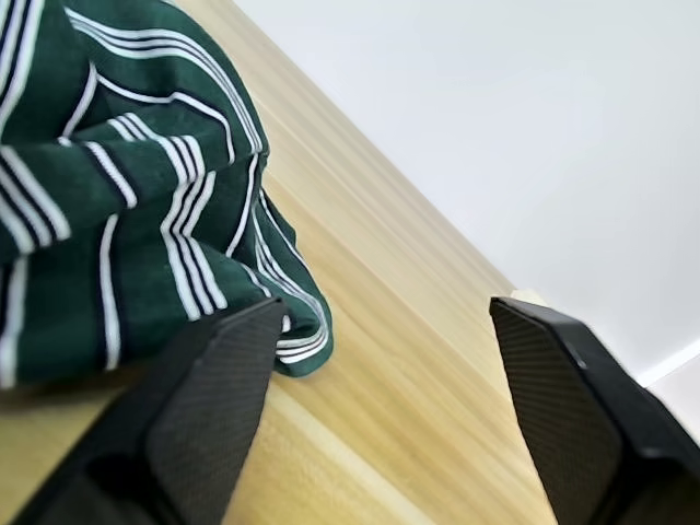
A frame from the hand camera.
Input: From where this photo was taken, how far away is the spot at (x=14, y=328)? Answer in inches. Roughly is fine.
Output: 3 in.
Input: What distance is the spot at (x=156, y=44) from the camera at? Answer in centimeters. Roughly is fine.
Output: 11 cm.
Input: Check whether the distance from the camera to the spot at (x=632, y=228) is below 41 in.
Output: Yep.
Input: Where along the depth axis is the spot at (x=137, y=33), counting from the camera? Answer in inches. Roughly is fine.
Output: 4 in.
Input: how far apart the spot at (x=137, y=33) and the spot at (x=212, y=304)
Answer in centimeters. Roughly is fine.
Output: 10 cm.
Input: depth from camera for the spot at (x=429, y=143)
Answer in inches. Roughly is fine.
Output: 22 in.
